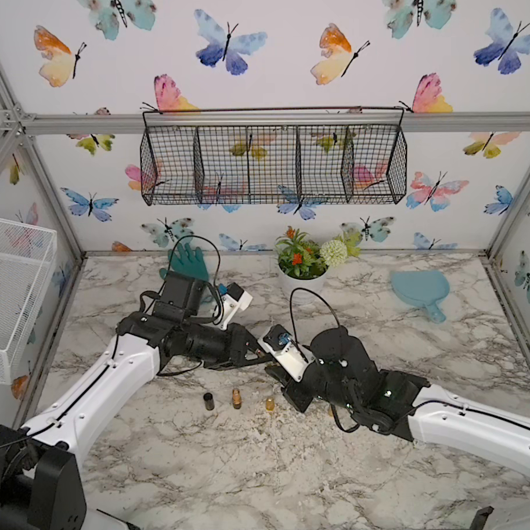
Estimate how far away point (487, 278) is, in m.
1.19
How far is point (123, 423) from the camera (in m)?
0.93
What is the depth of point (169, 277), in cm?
66.2
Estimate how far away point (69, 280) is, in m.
1.24
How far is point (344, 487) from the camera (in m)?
0.84
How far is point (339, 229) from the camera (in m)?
1.21
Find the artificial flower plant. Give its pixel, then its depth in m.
(298, 256), 1.003 m
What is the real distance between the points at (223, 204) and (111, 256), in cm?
36.3
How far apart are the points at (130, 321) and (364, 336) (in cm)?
62.1
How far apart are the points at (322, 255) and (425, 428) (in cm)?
55.0
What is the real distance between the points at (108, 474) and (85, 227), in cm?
66.2
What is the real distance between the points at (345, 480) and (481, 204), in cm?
79.3
